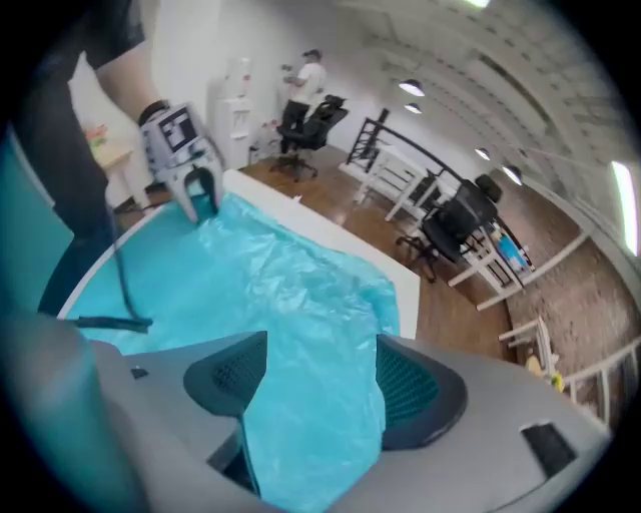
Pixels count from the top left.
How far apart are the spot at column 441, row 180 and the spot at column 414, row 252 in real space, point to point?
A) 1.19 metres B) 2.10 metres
A) 1.19 metres

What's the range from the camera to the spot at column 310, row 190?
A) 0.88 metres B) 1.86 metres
B) 1.86 metres

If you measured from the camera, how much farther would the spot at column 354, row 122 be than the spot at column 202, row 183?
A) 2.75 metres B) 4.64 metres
A) 2.75 metres

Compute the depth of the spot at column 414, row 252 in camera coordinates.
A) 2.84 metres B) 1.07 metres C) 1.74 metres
C) 1.74 metres

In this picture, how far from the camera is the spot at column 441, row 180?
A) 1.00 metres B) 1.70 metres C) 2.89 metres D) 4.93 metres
B) 1.70 metres

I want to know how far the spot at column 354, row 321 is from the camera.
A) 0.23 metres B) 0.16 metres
A) 0.23 metres

